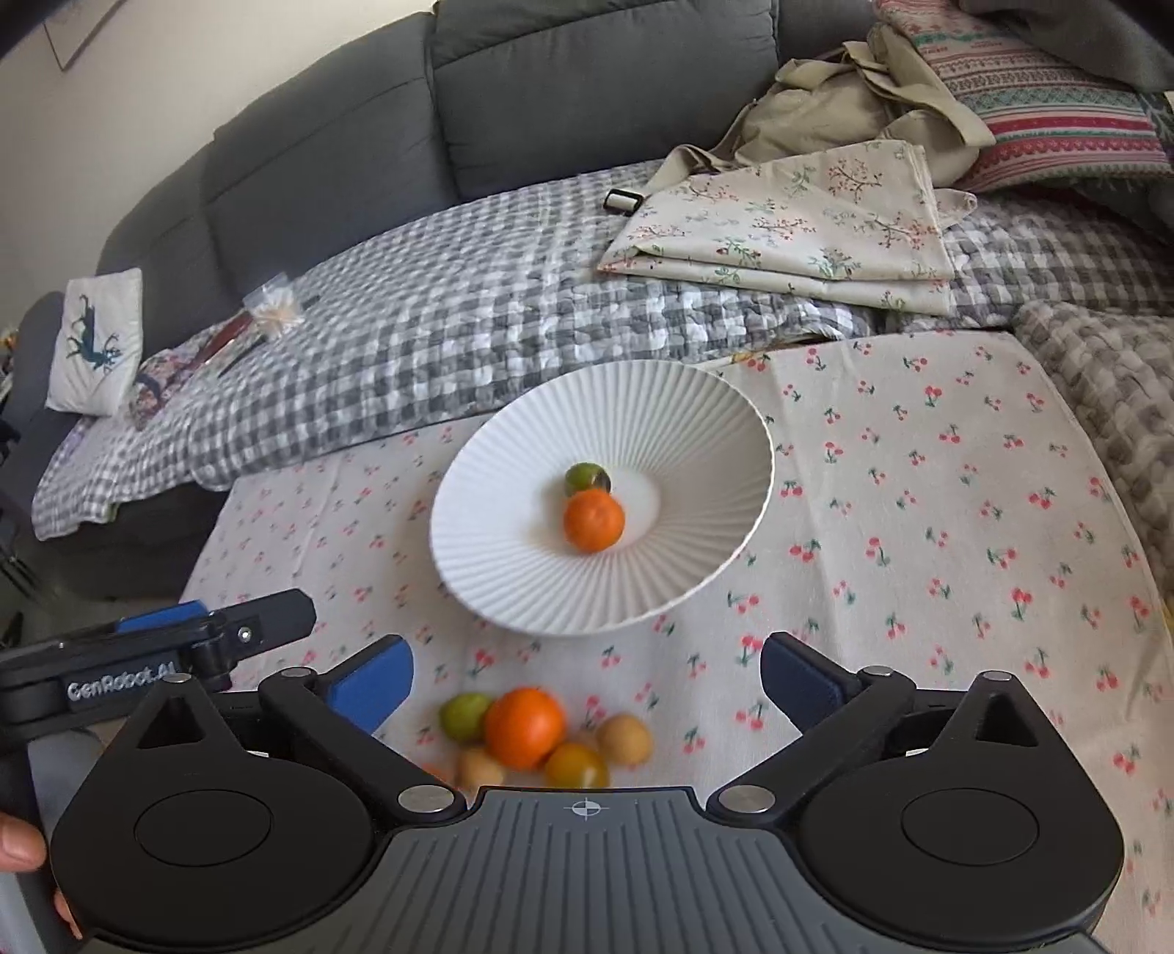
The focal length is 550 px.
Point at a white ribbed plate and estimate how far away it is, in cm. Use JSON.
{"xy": [514, 456], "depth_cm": 38.6}
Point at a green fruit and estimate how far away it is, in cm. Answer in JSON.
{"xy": [464, 716], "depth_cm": 27.1}
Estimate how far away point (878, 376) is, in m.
0.343
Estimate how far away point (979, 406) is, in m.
0.295
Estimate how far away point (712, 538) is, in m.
0.287
